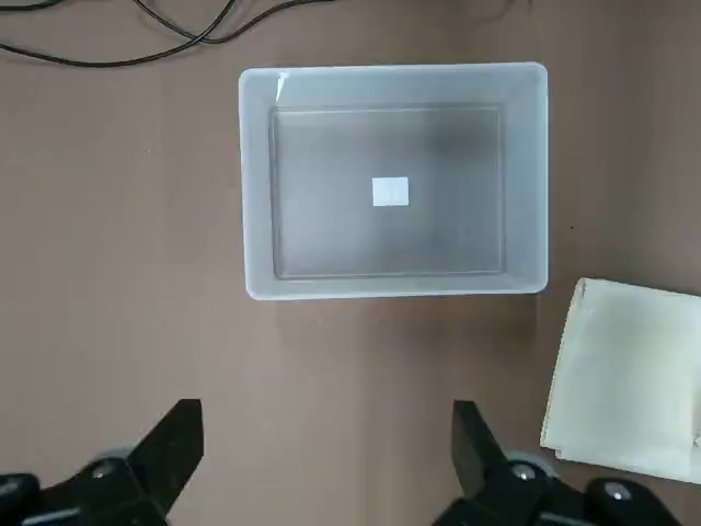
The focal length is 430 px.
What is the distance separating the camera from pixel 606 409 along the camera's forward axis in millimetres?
556

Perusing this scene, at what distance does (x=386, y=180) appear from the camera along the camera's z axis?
0.548 meters

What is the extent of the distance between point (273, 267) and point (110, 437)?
321 millimetres

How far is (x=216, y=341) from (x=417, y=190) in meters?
0.329

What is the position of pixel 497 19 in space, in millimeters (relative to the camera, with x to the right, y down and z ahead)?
(184, -316, 533)

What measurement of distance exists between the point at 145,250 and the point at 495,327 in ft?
1.537

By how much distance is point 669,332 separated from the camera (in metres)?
0.550

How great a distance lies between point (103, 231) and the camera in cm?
54.9

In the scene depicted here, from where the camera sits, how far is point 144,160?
54.4 cm

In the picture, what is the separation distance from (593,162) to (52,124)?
2.288 feet

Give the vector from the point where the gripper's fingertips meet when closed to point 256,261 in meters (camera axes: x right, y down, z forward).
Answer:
(-0.099, -0.059, 0.323)

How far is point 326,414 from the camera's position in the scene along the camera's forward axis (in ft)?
1.850

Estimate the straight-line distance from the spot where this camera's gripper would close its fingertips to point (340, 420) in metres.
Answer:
0.435

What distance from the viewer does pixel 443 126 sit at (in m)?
0.543

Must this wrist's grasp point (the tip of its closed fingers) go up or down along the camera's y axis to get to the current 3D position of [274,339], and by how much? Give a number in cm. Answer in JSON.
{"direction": "down", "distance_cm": 4.1}

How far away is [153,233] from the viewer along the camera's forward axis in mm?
549

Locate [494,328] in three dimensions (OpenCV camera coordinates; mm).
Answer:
(186, 78, 557)

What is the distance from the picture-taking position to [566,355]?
55.3 cm

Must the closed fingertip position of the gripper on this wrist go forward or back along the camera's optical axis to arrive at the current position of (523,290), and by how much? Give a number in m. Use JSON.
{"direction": "forward", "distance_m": 0.297}

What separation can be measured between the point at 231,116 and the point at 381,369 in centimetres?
38.0

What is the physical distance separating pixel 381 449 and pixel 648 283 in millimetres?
416

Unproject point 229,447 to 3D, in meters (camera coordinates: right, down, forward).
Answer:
(-0.165, 0.239, 0.567)
